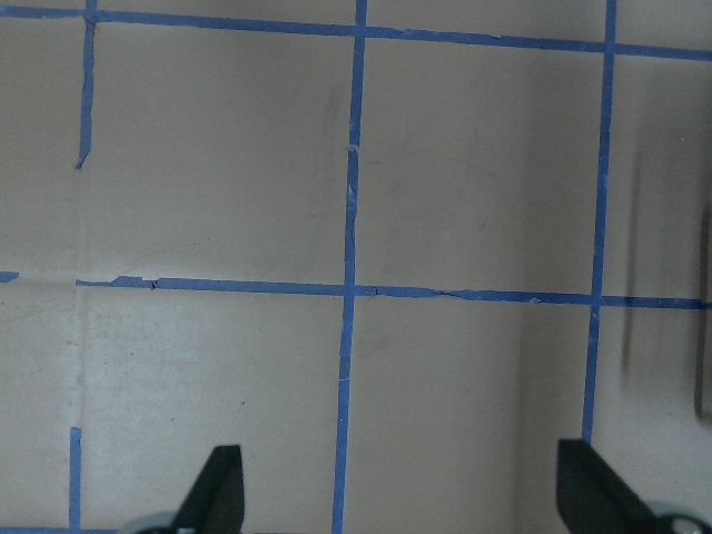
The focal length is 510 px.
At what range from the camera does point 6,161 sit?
1.506 feet

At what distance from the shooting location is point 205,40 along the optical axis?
1.521 ft

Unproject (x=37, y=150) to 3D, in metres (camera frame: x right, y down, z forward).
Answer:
(-0.292, -0.101, 0.460)

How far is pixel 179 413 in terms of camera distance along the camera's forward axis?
477 mm

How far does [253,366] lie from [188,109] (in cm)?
24.2

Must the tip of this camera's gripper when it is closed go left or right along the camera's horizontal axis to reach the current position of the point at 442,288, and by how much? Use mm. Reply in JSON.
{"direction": "right", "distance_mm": 64}

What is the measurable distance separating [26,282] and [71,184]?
9.8cm

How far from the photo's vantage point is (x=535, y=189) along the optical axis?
1.591ft

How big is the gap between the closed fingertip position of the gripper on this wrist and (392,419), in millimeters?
340

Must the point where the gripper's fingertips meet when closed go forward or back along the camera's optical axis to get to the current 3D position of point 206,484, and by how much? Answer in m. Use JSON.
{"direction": "back", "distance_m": 0.038}

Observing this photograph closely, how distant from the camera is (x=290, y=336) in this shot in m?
0.479

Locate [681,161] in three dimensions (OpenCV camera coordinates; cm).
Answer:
(30.5, -9.7, 49.1)

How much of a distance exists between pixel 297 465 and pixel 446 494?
0.146 m

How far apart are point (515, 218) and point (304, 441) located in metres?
0.289

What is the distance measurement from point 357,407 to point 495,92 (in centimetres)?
32.2

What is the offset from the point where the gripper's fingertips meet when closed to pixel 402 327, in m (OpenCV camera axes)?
(0.027, 0.000, 0.325)

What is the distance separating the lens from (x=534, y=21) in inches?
18.81

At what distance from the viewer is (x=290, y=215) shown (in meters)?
0.474

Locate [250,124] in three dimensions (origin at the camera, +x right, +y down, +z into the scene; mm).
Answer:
(-102, -127, 469)

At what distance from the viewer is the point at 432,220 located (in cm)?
48.1

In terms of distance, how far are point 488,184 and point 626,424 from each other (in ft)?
0.886

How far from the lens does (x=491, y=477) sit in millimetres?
495
